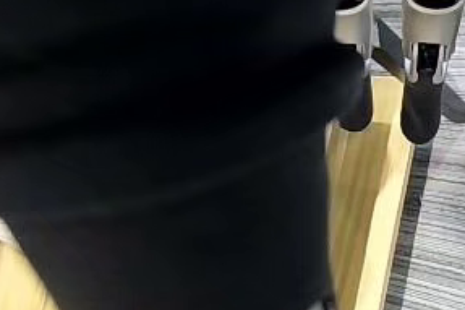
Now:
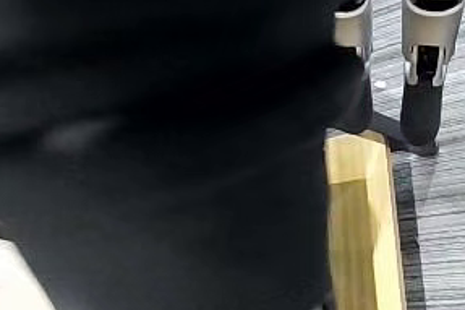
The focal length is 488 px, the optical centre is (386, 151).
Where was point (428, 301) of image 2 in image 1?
[414, 258]
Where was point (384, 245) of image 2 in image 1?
[390, 193]
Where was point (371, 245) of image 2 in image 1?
[377, 189]
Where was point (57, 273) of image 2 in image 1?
on the gripper
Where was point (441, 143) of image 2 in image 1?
out of view
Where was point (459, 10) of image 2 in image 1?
on the gripper
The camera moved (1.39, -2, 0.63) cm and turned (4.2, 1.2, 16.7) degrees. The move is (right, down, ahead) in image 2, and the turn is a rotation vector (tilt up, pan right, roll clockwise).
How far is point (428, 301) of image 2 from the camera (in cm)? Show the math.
In image 1: (414, 258)
Lens distortion: small
Corrected for the turn = (414, 258) rotated by (-4.2, -1.2, -16.7) degrees = (440, 284)
Parallax in y = 284 - 301 = -17 px
Pixels from centre = 284 - 151 = 133 px
Depth = (focal length · move down - pixels from centre · move ahead) / parallax = (488 · (-2) - 133 · 0.63) / (-17) = (-976 - 83.79) / (-17) = -1059.79 / (-17) = 62.3 cm
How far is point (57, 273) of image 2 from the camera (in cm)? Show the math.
In image 1: it moves with the camera, so can't triangulate
Estimated depth ≈ 5.0 cm
